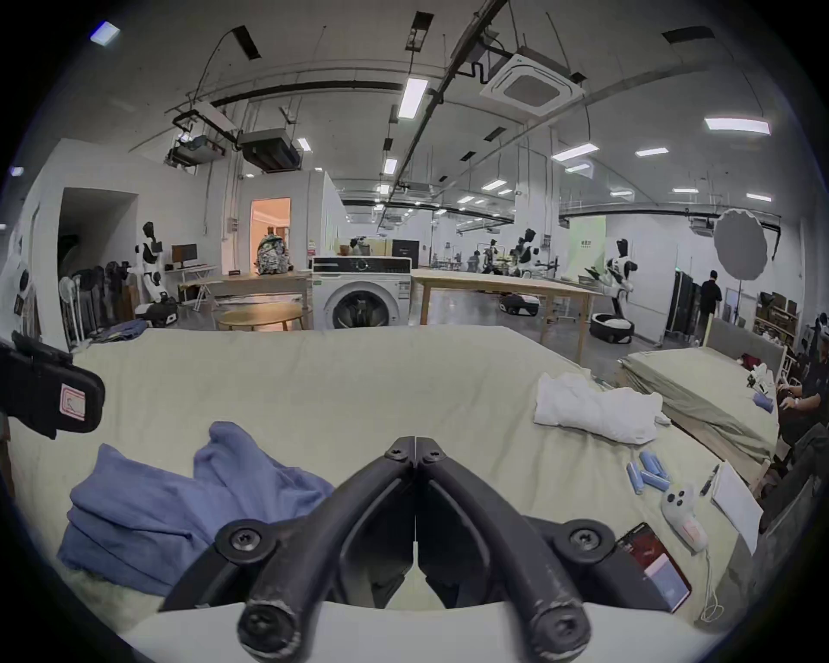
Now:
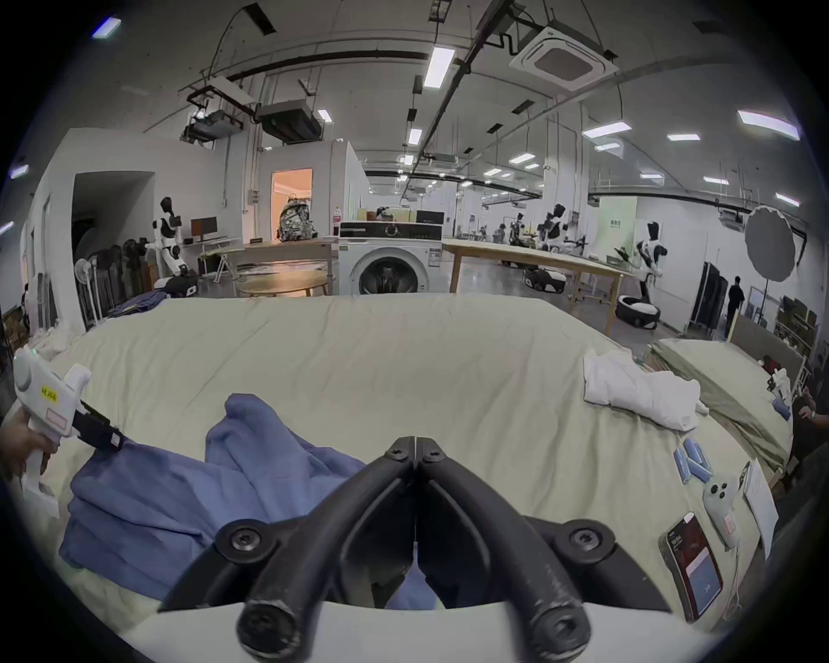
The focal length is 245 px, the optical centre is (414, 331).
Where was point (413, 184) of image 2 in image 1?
[390, 213]
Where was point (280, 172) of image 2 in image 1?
[260, 201]
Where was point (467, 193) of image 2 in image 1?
[442, 220]
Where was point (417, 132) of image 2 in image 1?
[393, 162]
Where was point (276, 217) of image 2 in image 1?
[254, 247]
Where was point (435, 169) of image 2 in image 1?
[410, 198]
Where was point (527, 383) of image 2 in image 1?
[478, 409]
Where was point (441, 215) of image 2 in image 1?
[416, 244]
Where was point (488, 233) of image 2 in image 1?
[463, 260]
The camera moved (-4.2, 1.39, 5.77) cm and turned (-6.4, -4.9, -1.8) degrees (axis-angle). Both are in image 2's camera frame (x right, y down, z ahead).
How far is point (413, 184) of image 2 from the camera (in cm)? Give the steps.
Same point in image 1: (390, 213)
Lens distortion: too large to triangulate
Estimated depth ≈ 681.0 cm
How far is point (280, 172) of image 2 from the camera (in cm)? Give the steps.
Same point in image 1: (260, 201)
Lens distortion: too large to triangulate
Estimated depth ≈ 479.4 cm
